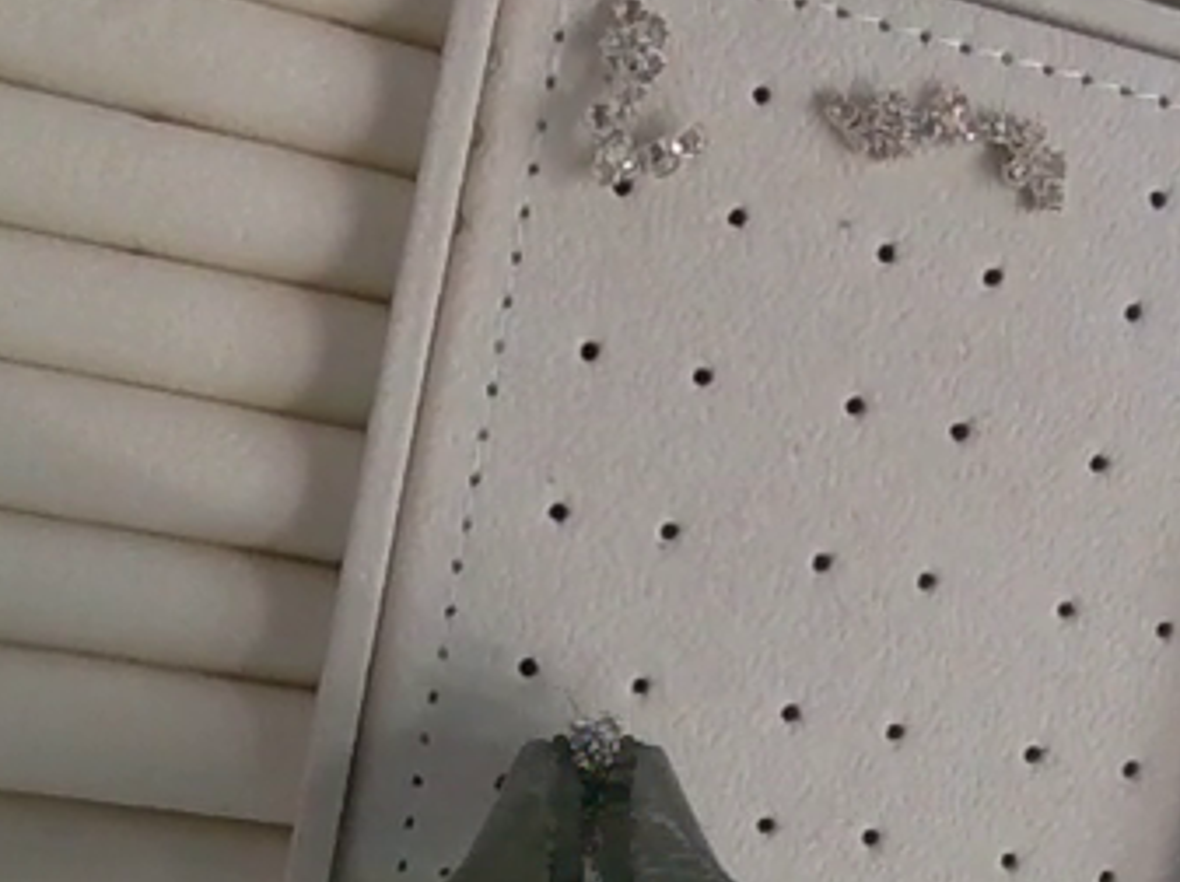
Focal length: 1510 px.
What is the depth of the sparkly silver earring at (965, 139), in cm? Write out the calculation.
Actual size ~ 2.7 cm
Edges: (820, 94), (1067, 172)
Apparent size = sqrt((1067 - 820)**2 + (172 - 94)**2) = 259 px
Depth = focal length * actual size / apparent size = 1510 * 2.7 / 259 = 15.7 cm
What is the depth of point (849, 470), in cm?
15.7
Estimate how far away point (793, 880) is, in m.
0.16
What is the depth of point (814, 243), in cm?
15.3
